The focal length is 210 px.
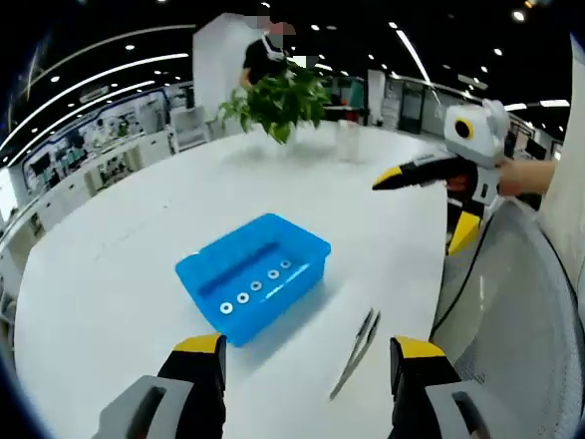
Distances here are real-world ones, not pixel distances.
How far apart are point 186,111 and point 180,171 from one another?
7.255ft

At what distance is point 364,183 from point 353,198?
104 millimetres

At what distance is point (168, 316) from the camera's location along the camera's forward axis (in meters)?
0.22

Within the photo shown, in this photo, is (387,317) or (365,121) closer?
(387,317)

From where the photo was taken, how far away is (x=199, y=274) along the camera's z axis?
0.26m

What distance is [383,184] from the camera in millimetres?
259

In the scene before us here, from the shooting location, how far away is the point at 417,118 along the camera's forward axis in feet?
14.64

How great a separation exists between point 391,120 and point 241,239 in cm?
600.4

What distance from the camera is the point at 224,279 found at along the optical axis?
27.7 cm

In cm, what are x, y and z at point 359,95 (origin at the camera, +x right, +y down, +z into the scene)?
(55.0, -109.7, 153.6)

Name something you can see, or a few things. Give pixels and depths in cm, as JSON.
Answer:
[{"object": "blue container", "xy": [269, 320], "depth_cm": 22.1}, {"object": "tweezers", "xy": [356, 352], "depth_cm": 18.7}, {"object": "washers", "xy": [256, 286], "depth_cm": 26.9}]

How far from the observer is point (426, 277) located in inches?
10.53

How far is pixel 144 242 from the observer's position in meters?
0.35

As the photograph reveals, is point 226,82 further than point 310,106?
Yes

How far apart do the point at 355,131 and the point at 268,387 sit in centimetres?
70.3

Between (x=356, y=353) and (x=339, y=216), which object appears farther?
(x=339, y=216)

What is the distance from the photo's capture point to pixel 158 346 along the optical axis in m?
0.18

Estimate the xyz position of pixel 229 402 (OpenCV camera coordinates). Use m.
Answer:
(-0.068, 0.177, 0.142)
